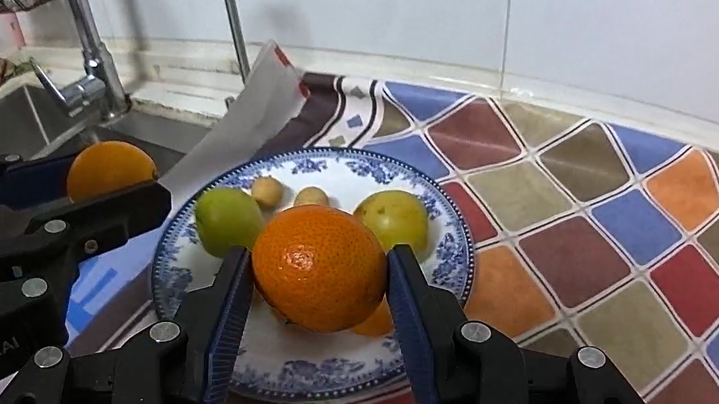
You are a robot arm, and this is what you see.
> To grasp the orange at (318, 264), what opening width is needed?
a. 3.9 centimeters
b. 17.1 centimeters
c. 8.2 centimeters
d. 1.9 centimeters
a
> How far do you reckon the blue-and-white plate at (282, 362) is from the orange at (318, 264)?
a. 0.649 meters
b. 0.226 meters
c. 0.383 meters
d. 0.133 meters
d
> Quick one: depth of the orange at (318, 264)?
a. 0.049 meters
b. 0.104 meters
b
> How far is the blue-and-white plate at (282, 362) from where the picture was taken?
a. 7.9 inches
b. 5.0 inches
a
